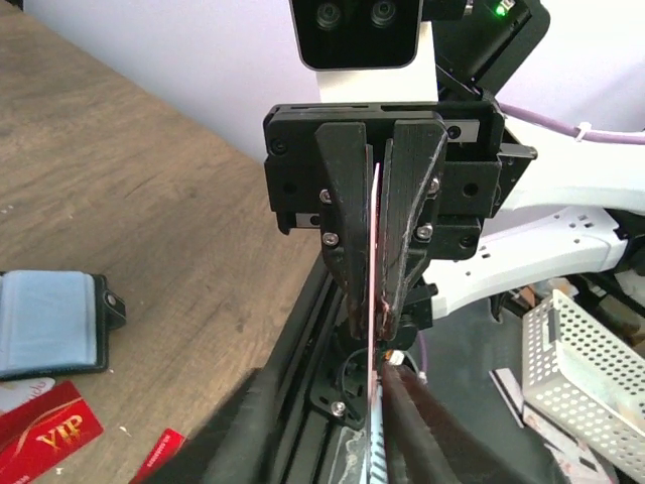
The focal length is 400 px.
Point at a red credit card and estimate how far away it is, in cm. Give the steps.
Pixel: (54, 424)
Edge pixels: (20, 407), (57, 463)
Span in the image = sqrt((57 - 20)^2 + (463 - 407)^2) = 67 px
True span ≈ 5.2 cm
Distance from the camera = focal length * true span / span in the image = 400 * 5.2 / 67 = 31.0 cm
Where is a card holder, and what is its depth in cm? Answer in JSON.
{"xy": [58, 317], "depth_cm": 34.1}
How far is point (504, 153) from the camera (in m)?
0.26
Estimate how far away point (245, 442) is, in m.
0.06
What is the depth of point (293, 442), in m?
0.38
